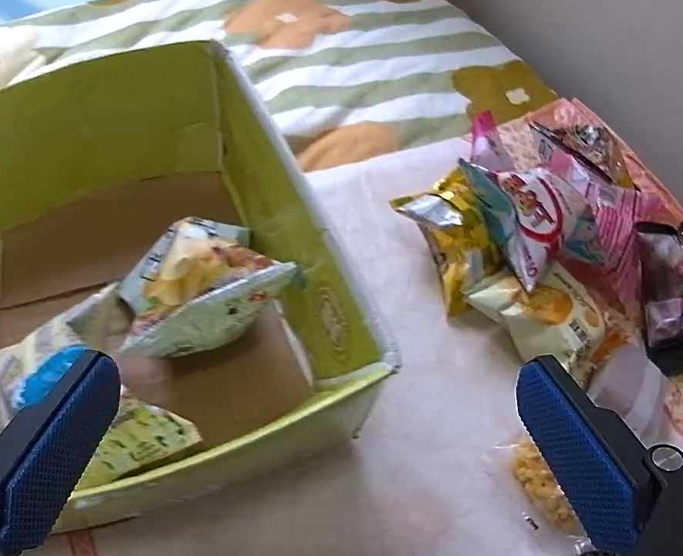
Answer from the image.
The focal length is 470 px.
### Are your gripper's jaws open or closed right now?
Wide open

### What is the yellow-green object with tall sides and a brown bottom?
It is an open cardboard box.

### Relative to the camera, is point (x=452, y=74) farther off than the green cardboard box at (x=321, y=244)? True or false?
True

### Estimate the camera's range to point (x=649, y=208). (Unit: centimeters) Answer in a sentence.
Along the camera's viewing axis, point (x=649, y=208) is 39.2 cm out.

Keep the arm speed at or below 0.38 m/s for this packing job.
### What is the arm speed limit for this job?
The arm speed limit is 0.38 m/s.

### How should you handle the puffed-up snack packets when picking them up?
Gently, without crushing them

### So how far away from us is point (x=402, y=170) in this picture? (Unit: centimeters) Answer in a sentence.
Looking through the camera, point (x=402, y=170) is about 49.6 cm away.

